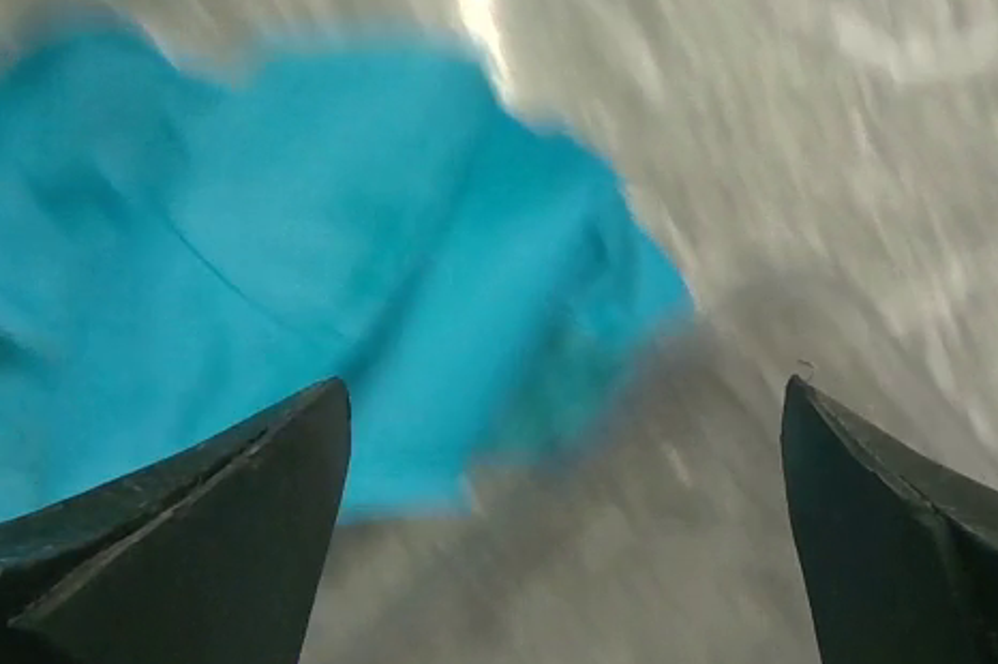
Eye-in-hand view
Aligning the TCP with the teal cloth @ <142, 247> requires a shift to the left.
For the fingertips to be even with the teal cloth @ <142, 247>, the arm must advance 0.126 m.
